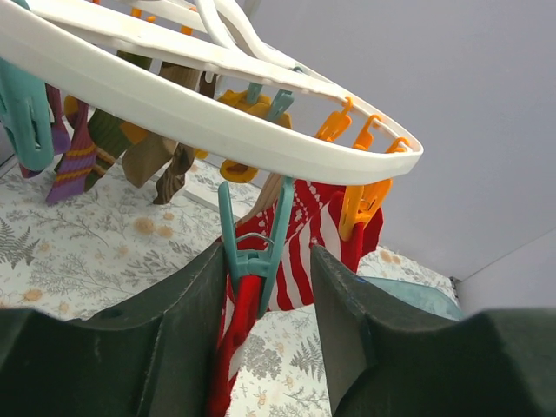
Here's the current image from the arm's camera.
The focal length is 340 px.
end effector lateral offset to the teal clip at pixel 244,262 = 9mm left
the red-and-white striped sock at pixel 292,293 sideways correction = 21mm right
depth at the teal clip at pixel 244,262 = 137mm
